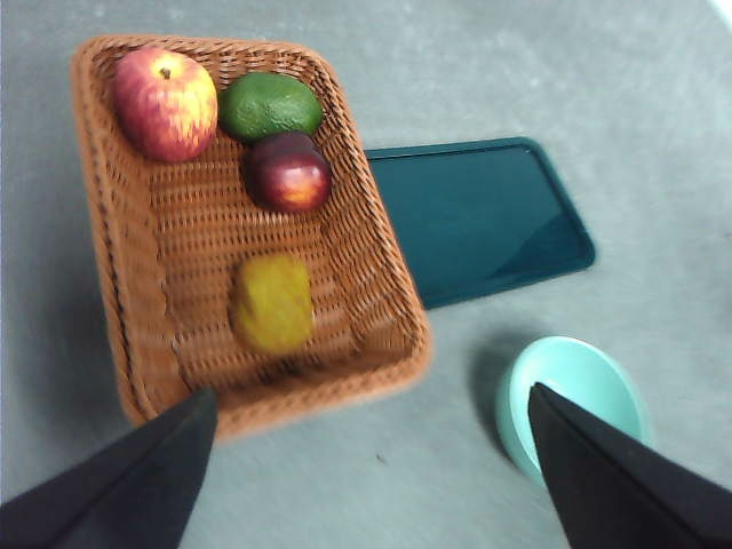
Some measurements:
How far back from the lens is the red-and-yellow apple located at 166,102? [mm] Its depth is about 352 millimeters.
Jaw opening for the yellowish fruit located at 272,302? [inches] It measures about 2 inches.
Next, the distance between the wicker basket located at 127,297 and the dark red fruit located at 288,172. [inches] They're about 6 inches apart.
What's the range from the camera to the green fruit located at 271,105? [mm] Approximately 400 millimeters.
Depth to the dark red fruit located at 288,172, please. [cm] About 38 centimeters.
